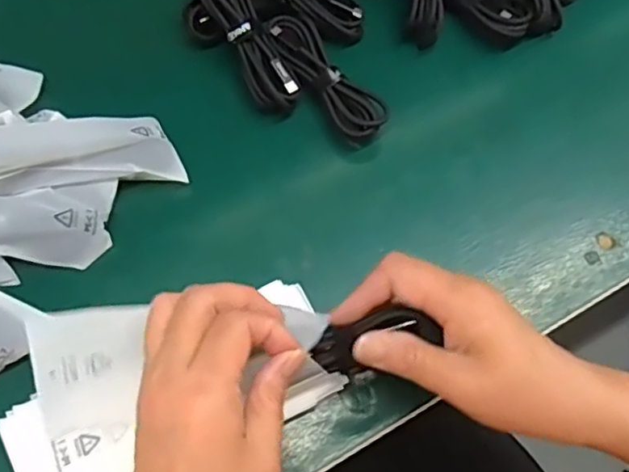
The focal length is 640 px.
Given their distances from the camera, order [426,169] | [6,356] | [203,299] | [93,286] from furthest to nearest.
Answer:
[426,169] → [93,286] → [6,356] → [203,299]

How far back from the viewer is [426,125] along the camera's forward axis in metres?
0.46

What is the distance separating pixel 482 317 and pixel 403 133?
0.617 feet

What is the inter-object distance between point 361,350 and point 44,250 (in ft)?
0.68

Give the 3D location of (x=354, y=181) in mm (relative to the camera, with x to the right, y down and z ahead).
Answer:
(28, -39, 449)

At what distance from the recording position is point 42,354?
13.32 inches

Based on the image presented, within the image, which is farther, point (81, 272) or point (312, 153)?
point (312, 153)

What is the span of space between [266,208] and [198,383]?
177 mm

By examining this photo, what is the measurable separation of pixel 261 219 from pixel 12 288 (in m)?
0.16

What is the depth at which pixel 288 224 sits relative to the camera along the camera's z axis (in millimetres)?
429

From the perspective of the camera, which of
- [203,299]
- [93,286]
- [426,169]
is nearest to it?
[203,299]

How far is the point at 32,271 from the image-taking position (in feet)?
1.32

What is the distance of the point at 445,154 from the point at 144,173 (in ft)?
0.68

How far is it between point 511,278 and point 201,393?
232 millimetres

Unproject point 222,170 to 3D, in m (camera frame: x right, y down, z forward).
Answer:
(-0.063, -0.045, 0.436)

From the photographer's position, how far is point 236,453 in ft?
0.91

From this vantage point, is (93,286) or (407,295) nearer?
(407,295)

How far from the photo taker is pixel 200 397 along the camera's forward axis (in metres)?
0.27

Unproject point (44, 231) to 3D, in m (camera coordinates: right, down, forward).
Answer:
(-0.164, -0.003, 0.385)

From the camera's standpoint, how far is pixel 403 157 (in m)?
0.46

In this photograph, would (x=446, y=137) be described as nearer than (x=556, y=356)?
No

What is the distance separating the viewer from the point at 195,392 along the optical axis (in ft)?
0.90

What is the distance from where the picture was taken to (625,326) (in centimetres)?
119.8
